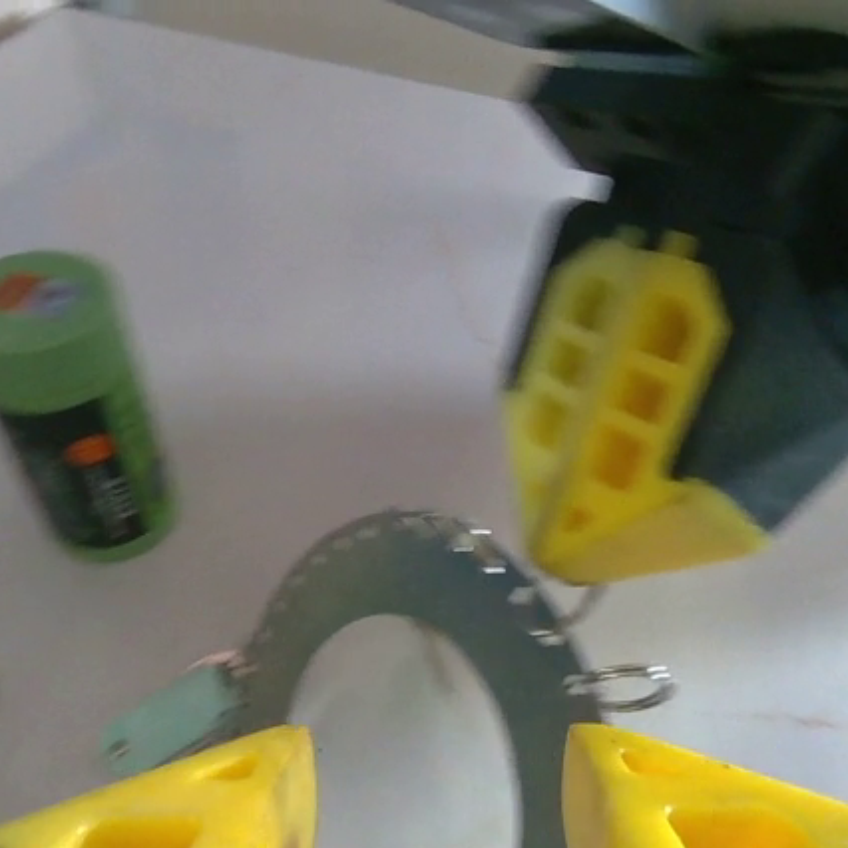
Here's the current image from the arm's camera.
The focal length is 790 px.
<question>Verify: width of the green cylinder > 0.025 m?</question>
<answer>Yes</answer>
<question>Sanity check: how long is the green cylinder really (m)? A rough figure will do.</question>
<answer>~0.11 m</answer>
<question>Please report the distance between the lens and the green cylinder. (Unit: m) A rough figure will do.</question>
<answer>~0.23 m</answer>
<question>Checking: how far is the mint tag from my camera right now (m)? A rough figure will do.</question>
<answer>~0.26 m</answer>
